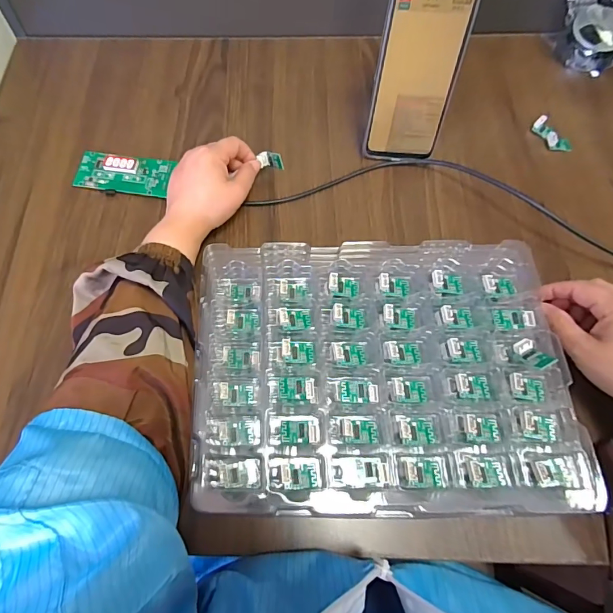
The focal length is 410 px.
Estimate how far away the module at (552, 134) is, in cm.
46.4
